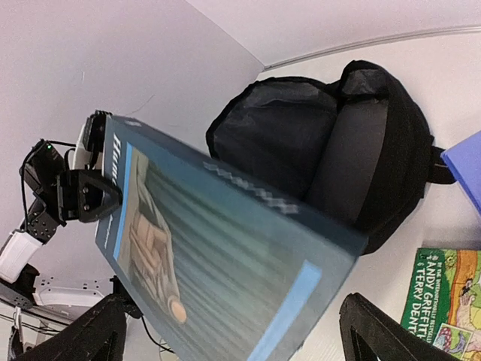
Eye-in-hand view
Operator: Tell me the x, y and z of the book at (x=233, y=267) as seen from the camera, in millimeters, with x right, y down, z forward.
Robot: [-1, 53, 155]
